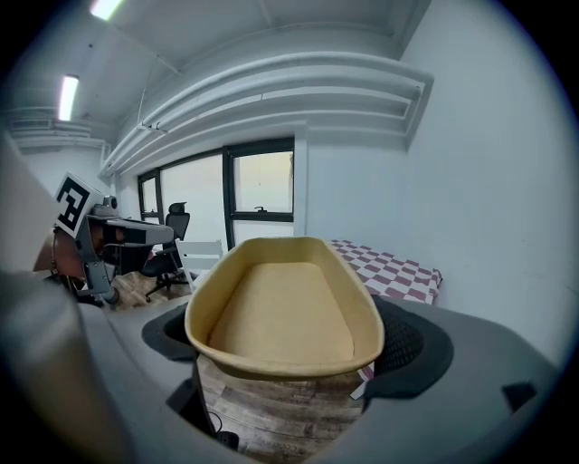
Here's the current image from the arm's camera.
depth from camera for the surface at (x=379, y=240)
Roughly is fine.
Answer:
Roughly 1145 mm from the viewpoint.
Estimate the distance that separates the surface at (x=379, y=240) and the surface at (x=238, y=280). Roughly is fine.
Answer:
About 1355 mm, straight-line.
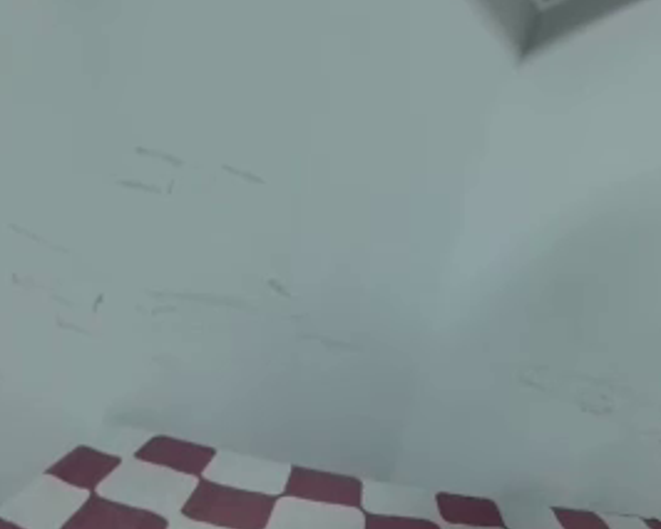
depth from camera for the surface at (x=267, y=276)
Roughly is fine.
Answer:
Roughly 583 mm from the viewpoint.
Estimate the distance that separates the surface at (x=560, y=204) and the surface at (x=470, y=314). Roughly is fine.
Answer:
About 289 mm, straight-line.
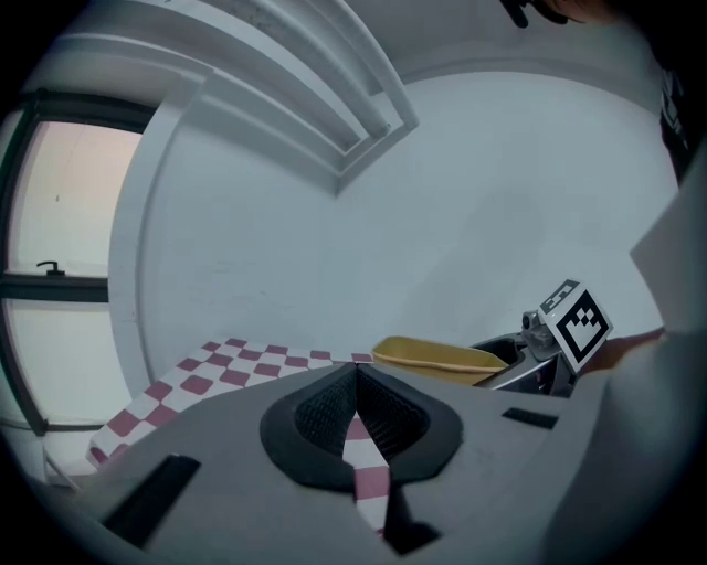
depth from camera for the surface at (x=431, y=221)
Roughly is fine.
Answer:
Roughly 693 mm from the viewpoint.
Estimate the distance that separates the surface at (x=431, y=221) and the surface at (x=367, y=373). Roughly is fine.
Answer:
About 768 mm, straight-line.
